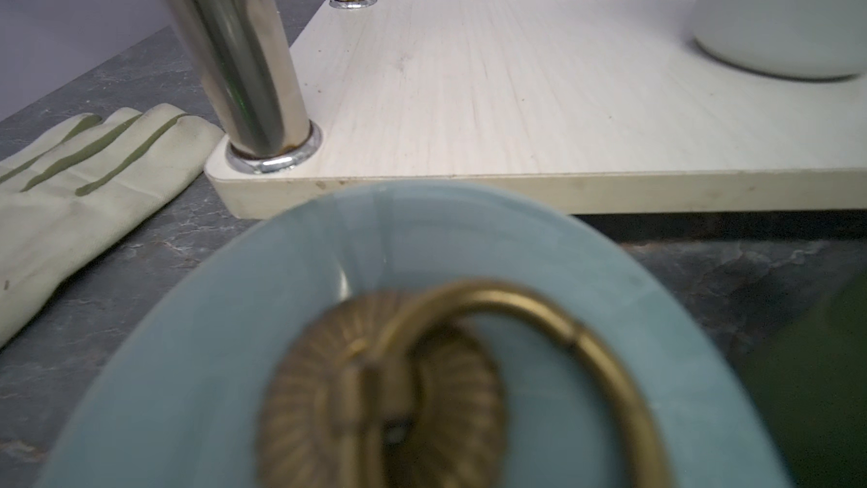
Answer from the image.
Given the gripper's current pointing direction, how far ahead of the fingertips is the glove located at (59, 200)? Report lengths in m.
0.102 meters ahead.

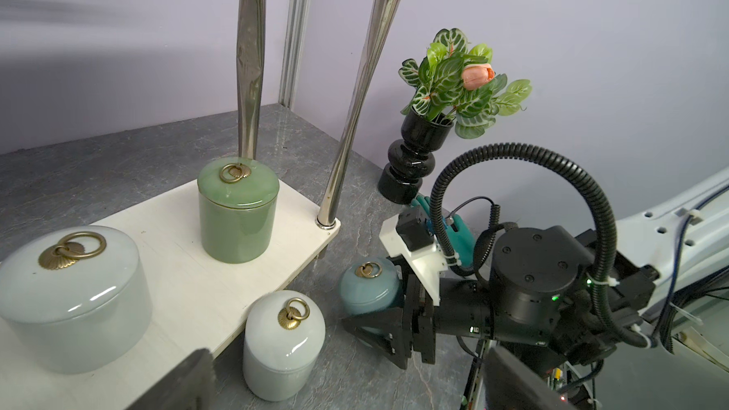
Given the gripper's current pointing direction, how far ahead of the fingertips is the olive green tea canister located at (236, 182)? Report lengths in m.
0.192 meters ahead.

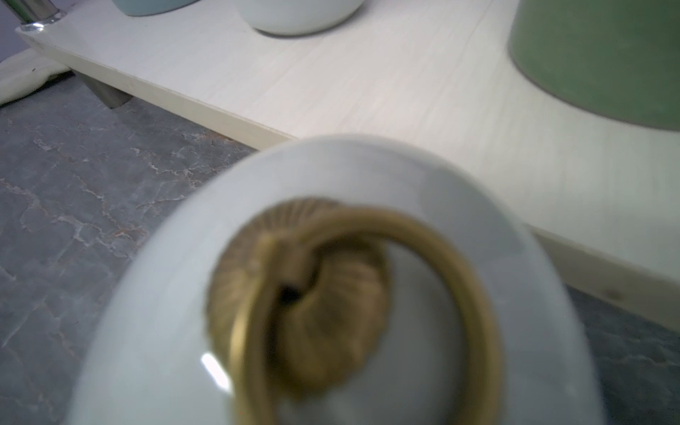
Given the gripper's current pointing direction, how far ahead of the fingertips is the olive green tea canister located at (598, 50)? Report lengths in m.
0.011 meters ahead.

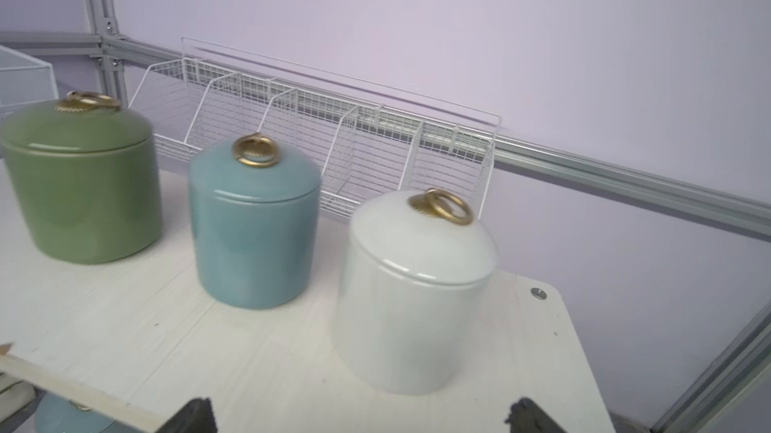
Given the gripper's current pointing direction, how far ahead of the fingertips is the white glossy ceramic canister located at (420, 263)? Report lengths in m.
0.064 meters ahead.

